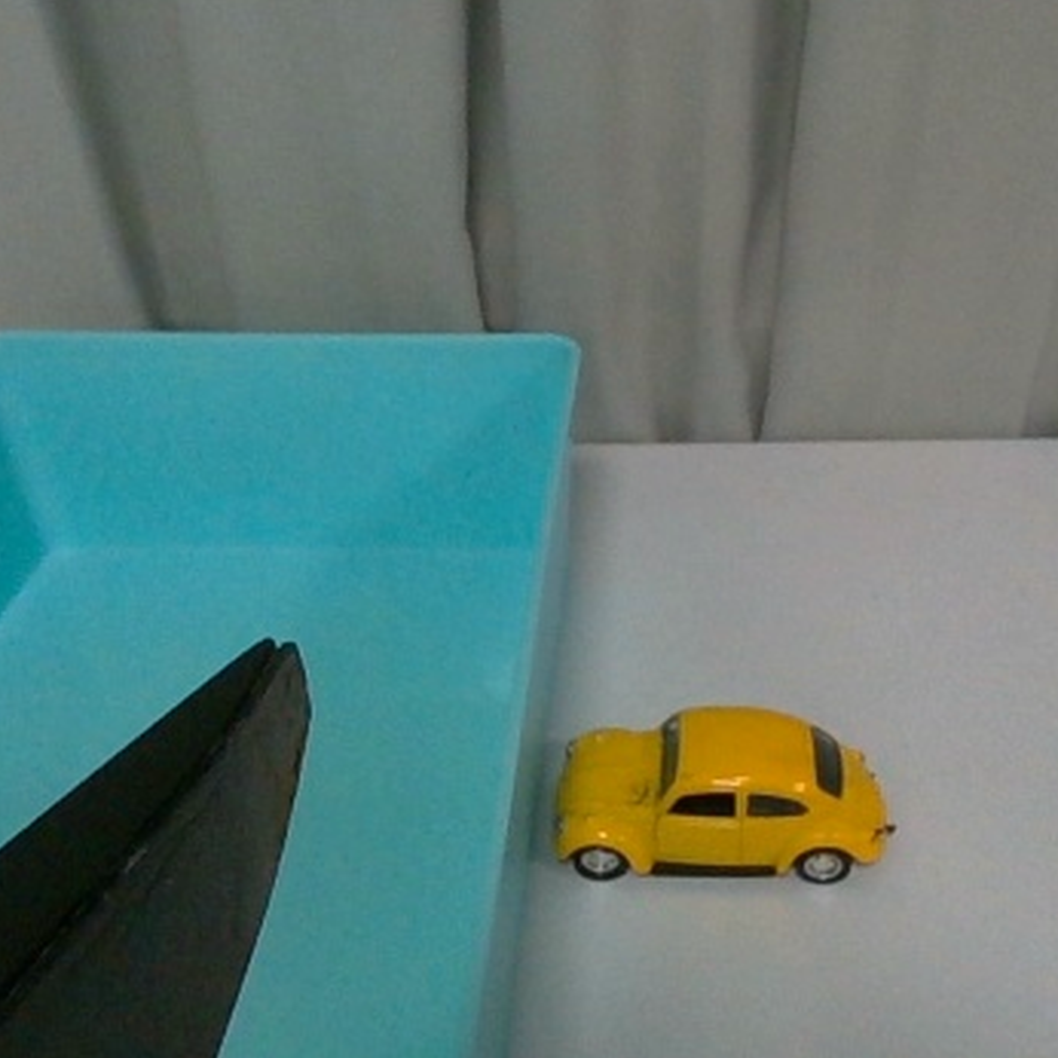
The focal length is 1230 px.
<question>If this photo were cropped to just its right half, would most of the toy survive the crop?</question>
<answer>yes</answer>
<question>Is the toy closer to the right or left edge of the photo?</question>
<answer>right</answer>
